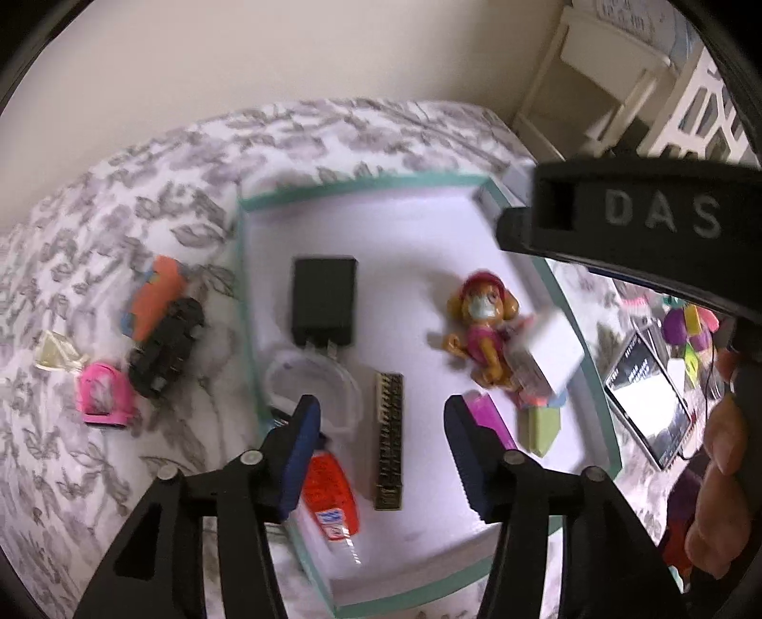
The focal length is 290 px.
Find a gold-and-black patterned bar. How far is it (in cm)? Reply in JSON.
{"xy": [388, 438], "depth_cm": 15.4}
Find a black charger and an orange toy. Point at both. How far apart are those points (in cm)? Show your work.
Black charger: at (324, 300), depth: about 16.9 cm
Orange toy: at (153, 295), depth: about 16.8 cm
Difference in the image plane: about 13.5 cm
Depth difference = 16.9 - 16.8 = 0.1 cm
Straight-line distance = sqrt(difference in the image plane^2 + depth difference^2) = sqrt(13.5^2 + 0.1^2) = 13.5 cm
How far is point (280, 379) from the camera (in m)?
0.171
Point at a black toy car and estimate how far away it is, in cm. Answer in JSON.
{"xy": [165, 348], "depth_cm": 15.2}
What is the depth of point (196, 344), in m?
0.180
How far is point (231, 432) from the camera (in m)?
0.163
